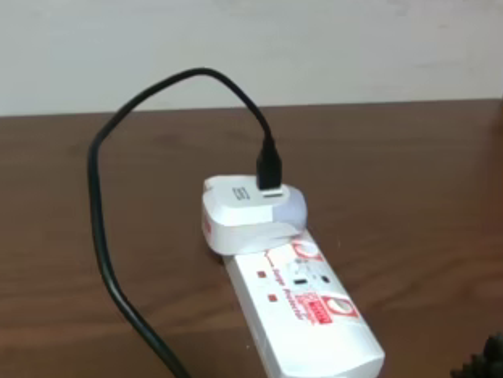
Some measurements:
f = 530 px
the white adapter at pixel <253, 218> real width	6.9 centimetres.
